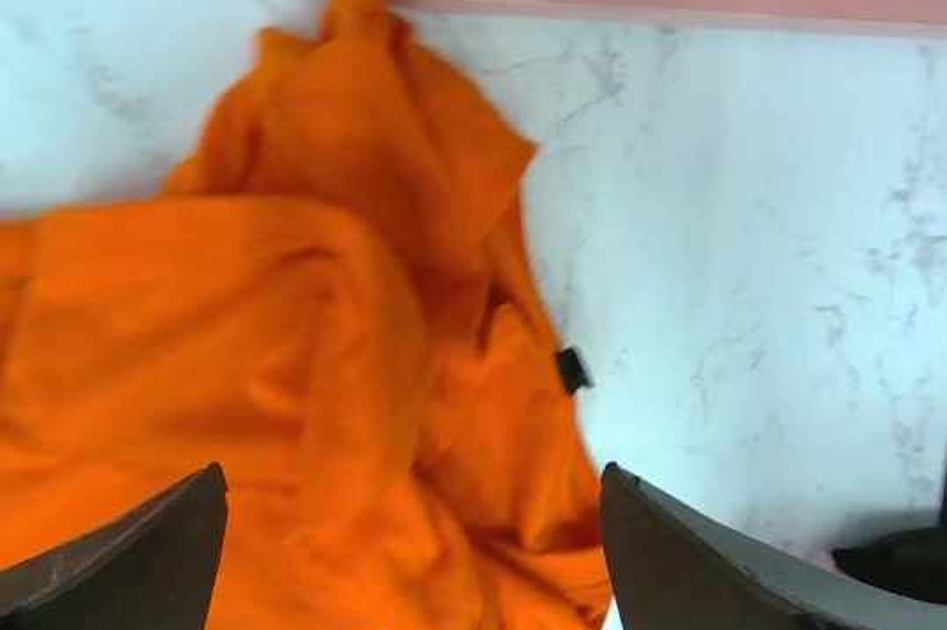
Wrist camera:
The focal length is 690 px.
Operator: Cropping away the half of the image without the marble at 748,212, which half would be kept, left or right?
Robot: right
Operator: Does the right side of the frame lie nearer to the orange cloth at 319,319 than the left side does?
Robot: no
